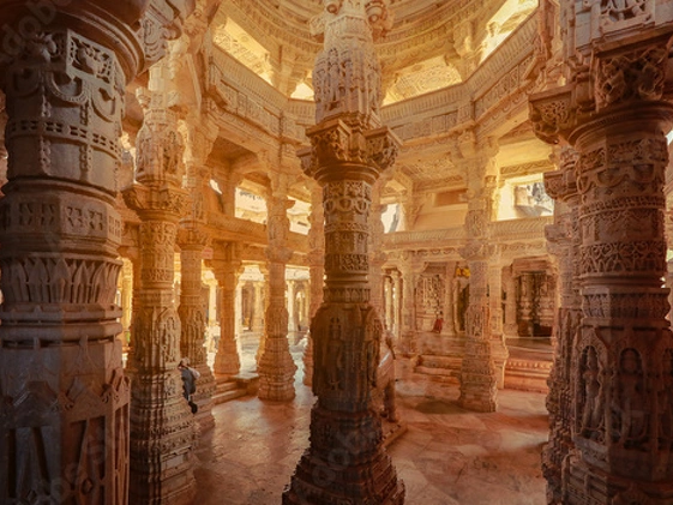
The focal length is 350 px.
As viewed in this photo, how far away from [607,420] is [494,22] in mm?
10092

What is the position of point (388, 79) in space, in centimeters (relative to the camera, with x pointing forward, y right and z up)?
(1151, 169, 568)

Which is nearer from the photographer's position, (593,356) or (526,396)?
(593,356)

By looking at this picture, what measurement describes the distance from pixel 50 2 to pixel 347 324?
3.19 meters

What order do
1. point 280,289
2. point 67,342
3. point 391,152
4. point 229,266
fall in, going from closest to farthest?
point 67,342
point 391,152
point 280,289
point 229,266

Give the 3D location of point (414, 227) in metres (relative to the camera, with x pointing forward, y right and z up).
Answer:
(16.73, 3.71, 1.21)

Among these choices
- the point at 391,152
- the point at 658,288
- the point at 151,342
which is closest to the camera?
the point at 658,288

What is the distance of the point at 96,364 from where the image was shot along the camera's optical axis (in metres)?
1.57

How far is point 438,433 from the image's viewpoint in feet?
23.5

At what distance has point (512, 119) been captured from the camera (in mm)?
7884

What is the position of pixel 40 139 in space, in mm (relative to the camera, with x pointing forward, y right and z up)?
(1516, -1304, 496)

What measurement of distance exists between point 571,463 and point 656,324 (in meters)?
1.27

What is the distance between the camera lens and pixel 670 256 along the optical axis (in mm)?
16406

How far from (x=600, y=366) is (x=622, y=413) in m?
0.32

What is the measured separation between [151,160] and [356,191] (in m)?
3.05

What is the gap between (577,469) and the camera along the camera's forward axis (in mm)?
2708

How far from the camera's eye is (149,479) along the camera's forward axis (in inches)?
171

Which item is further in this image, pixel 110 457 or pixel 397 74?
pixel 397 74

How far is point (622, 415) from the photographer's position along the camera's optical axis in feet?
8.06

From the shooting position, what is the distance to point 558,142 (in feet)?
11.2

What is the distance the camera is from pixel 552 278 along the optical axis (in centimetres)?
1992

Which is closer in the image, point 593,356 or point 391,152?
point 593,356

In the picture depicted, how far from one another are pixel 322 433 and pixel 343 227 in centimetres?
222
